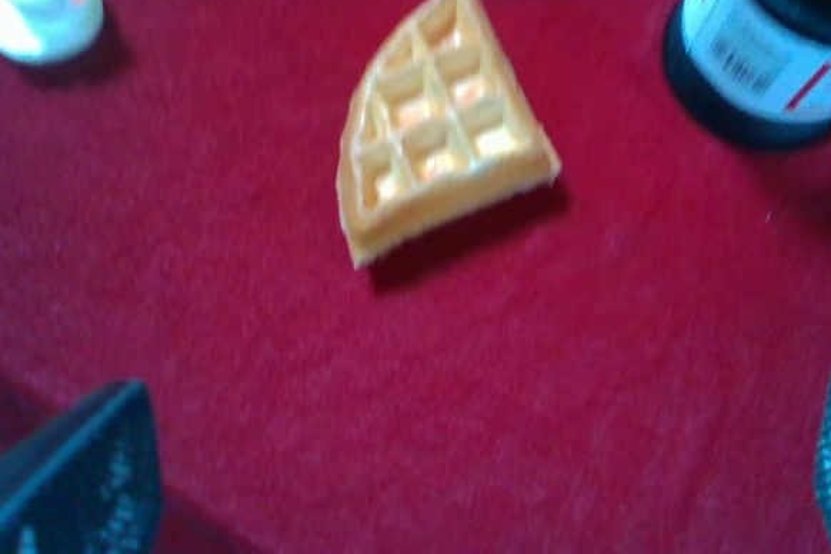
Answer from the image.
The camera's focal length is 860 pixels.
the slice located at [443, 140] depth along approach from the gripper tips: 20 centimeters
